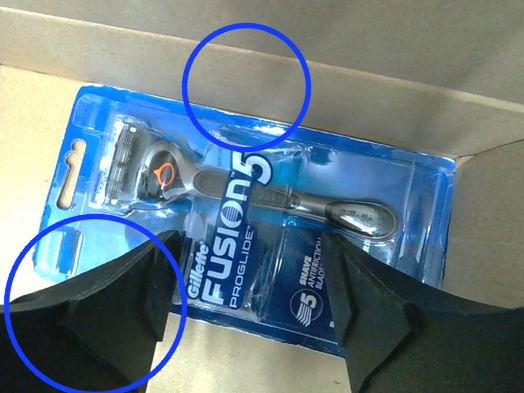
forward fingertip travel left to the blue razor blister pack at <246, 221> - 0.3 inches.
